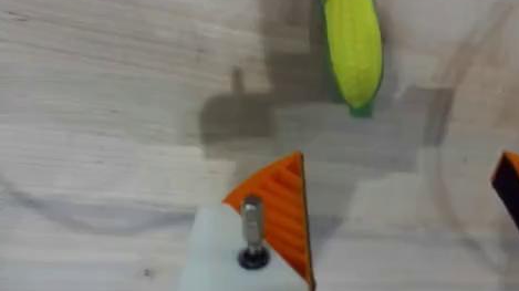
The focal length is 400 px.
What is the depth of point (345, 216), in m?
0.326
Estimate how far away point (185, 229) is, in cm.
30.3
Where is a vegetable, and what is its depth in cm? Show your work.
Pixel: (353, 38)
Opposite edges: (326, 45), (381, 37)
Size in the image = √((381 − 326)² + (45 − 37)²) = 56 px
Real size ≈ 3.7 cm
Distance = focal length × real size / size in the image = 400 × 3.7 / 56 = 26.4 cm
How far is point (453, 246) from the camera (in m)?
0.355
